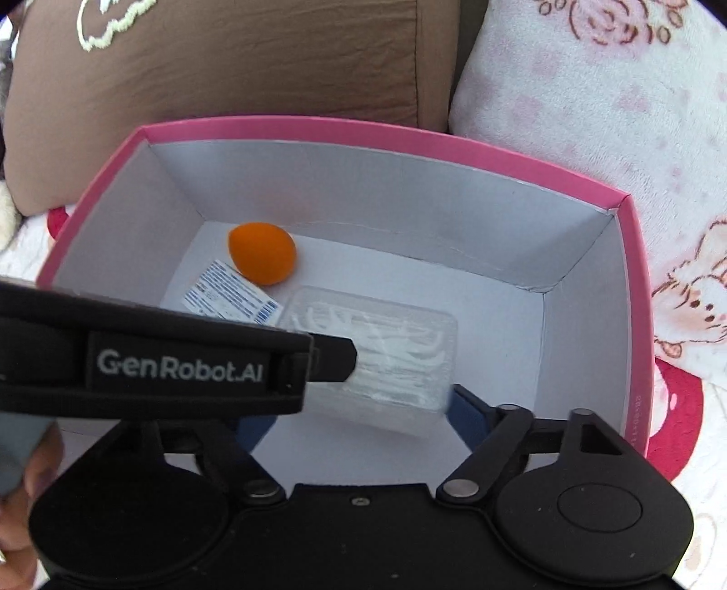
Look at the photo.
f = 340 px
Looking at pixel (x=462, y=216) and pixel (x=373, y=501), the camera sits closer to pixel (x=373, y=501).
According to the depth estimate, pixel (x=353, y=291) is 0.223 meters from the camera.
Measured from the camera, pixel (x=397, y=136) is 0.136 meters away.
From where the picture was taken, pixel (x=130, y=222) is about 0.184 meters away.
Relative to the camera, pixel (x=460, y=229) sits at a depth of 0.181 meters.
